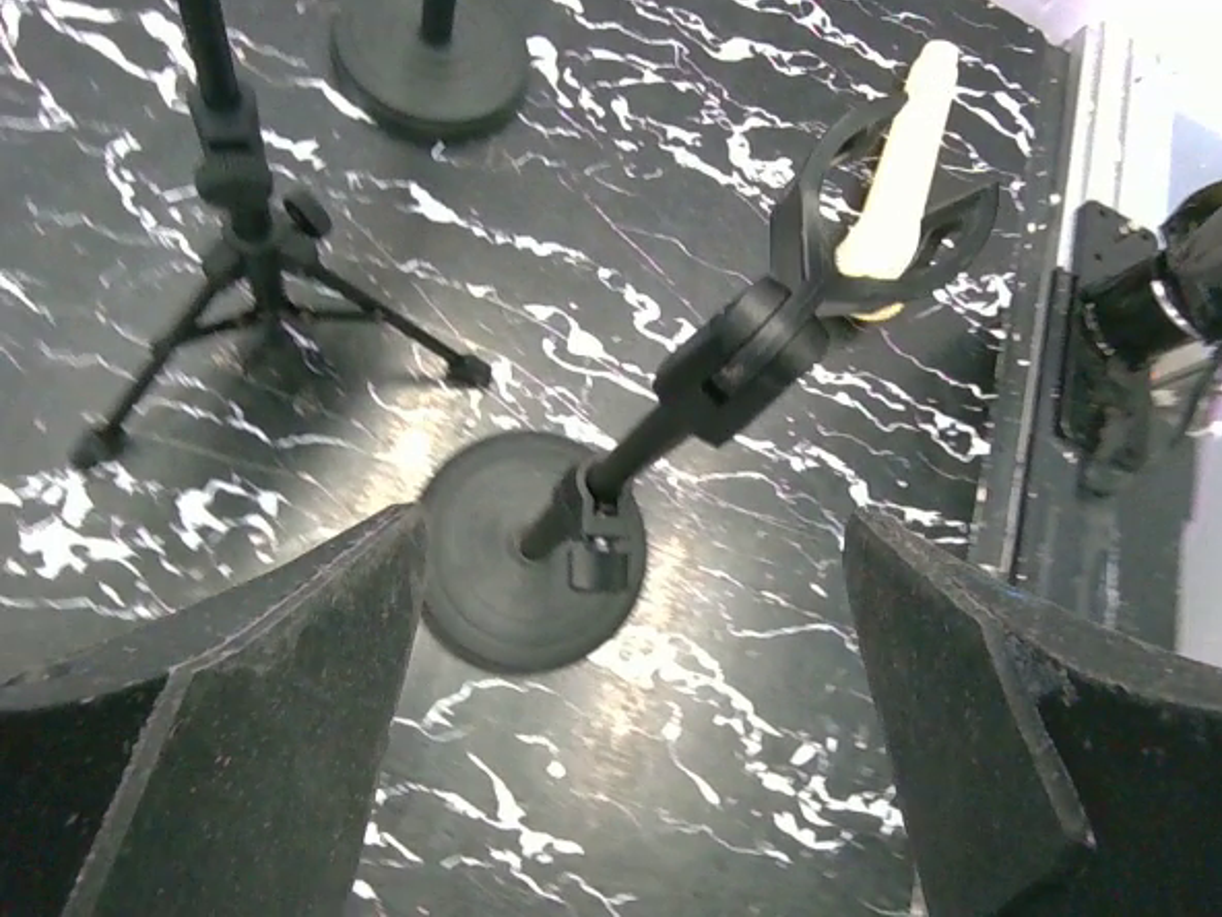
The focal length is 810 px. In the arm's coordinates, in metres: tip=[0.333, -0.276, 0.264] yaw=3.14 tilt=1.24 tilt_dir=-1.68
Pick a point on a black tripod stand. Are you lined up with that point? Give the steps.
Black tripod stand: at (263, 244)
Where the gripper would land if it went straight down: (474, 642)
Offset right in the picture ≈ -0.100 m
Offset up in the picture ≈ 0.136 m
Picture right, in the arm's axes = (cos(yaw), sin(yaw)) = (cos(3.14), sin(3.14)) = (-1.000, 0.002)
Picture up, in the arm's axes = (-sin(yaw), cos(yaw)) = (-0.002, -1.000)
Move = offset right × picture right + offset up × picture up = -0.100 × (-1.000, 0.002) + 0.136 × (-0.002, -1.000) = (0.100, -0.136) m
Goal = tip + move = (0.333, -0.276) + (0.100, -0.136) = (0.433, -0.412) m
Distance to move = √(0.100² + (-0.136)²) = 0.169 m
Lined up (within 0.02 m)? 0.169 ≥ 0.02, so no
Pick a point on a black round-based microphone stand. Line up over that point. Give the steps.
Black round-based microphone stand: at (434, 60)
Where the gripper would land if it went straight down: (474, 642)
Offset right in the picture ≈ -0.047 m
Offset up in the picture ≈ 0.304 m
Picture right, in the arm's axes = (cos(yaw), sin(yaw)) = (cos(3.14), sin(3.14)) = (-1.000, 0.002)
Picture up, in the arm's axes = (-sin(yaw), cos(yaw)) = (-0.002, -1.000)
Move = offset right × picture right + offset up × picture up = -0.047 × (-1.000, 0.002) + 0.304 × (-0.002, -1.000) = (0.046, -0.304) m
Goal = tip + move = (0.333, -0.276) + (0.046, -0.304) = (0.379, -0.580) m
Distance to move = √(0.046² + (-0.304)²) = 0.307 m
Lined up already (within 0.02 m)? 0.307 ≥ 0.02, so no
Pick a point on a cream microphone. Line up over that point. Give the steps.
Cream microphone: at (878, 246)
Where the gripper would land if it went straight down: (474, 642)
Offset right in the picture ≈ 0.209 m
Offset up in the picture ≈ 0.224 m
Picture right, in the arm's axes = (cos(yaw), sin(yaw)) = (cos(3.14), sin(3.14)) = (-1.000, 0.002)
Picture up, in the arm's axes = (-sin(yaw), cos(yaw)) = (-0.002, -1.000)
Move = offset right × picture right + offset up × picture up = 0.209 × (-1.000, 0.002) + 0.224 × (-0.002, -1.000) = (-0.209, -0.224) m
Goal = tip + move = (0.333, -0.276) + (-0.209, -0.224) = (0.124, -0.500) m
Distance to move = √((-0.209)² + (-0.224)²) = 0.306 m
Lined up already (within 0.02 m)? 0.306 ≥ 0.02, so no
